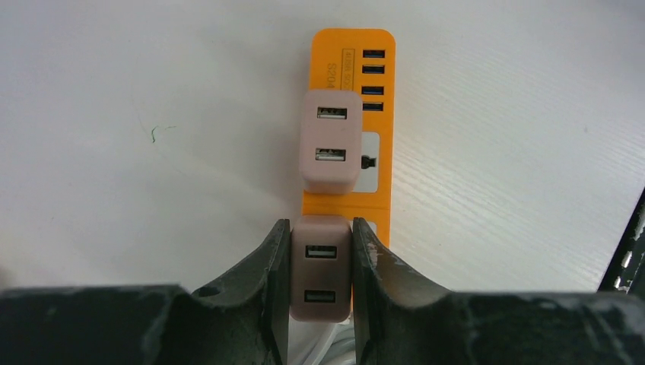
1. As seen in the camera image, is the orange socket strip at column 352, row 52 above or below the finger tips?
above
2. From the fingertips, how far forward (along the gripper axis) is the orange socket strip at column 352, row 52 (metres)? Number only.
0.088
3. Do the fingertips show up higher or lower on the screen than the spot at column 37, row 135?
lower
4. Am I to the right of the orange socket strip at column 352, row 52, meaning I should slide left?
no
